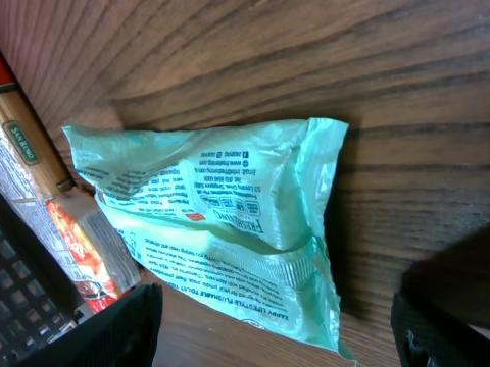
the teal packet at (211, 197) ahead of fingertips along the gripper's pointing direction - 14 millimetres.
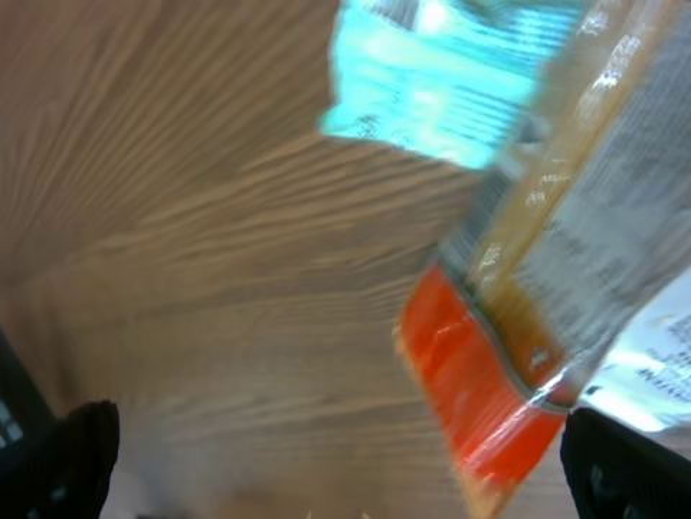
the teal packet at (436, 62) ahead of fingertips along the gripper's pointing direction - 109 millimetres.
